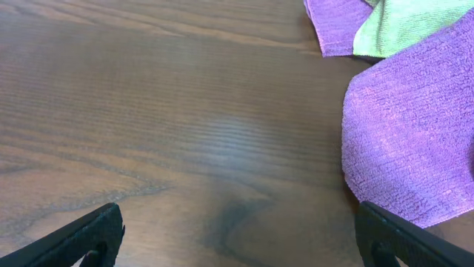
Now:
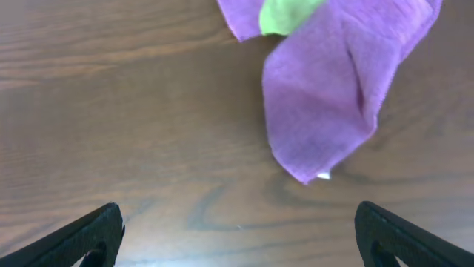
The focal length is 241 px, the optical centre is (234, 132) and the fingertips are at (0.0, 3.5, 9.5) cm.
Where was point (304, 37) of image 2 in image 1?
[419, 54]
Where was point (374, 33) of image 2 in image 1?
out of view
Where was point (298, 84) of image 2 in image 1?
[391, 112]
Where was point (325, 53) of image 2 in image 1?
[443, 76]
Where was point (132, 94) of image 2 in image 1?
[189, 65]
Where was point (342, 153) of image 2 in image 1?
[446, 213]
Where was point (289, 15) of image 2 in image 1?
[398, 35]
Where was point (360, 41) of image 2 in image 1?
out of view
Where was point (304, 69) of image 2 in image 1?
[404, 94]
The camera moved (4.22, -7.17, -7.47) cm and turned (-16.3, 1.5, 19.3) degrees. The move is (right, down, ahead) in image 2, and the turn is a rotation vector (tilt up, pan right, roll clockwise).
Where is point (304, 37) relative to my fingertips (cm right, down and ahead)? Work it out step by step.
In image 1: (419, 54)
Lens distortion: small
Without the rotation = (419, 54) rotated by (16.3, -1.5, -19.3) degrees = (389, -99)
Disparity in y = -99 - 37 = -136 px
Pixels from centre = -99 - 132 = -231 px
Depth = (focal length * move down - pixels from centre * move ahead) / disparity = (241 * (-7.17) - (-231) * (-7.47)) / (-136) = (-1727.97 - 1725.57) / (-136) = -3453.54 / (-136) = 25.4 cm
Right of the camera = (x - centre x) * depth / focal length = (304 - 234) * 25.4 / 241 = 7.4 cm
Down from the camera = (y - centre y) * depth / focal length = (37 - 132) * 25.4 / 241 = -10.0 cm
Offset = (right, down, depth) - fingertips = (7.4, -10.0, 25.4) - (0.0, 3.5, 9.5) = (7.4, -13.5, 15.9) cm
If I closed now, would that point be between the fingertips? no
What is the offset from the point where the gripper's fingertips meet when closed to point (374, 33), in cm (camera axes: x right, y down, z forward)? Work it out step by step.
In image 1: out of view, so can't triangulate
Estimated depth ~ 24.6 cm
Right of the camera = (x - centre x) * depth / focal length = (374 - 234) * 24.6 / 241 = 14.3 cm
Down from the camera = (y - centre y) * depth / focal length = (33 - 132) * 24.6 / 241 = -10.1 cm
Offset = (right, down, depth) - fingertips = (14.3, -10.1, 24.6) - (0.0, 3.5, 9.5) = (14.3, -13.6, 15.1) cm
If I closed now, would that point be between the fingertips? no
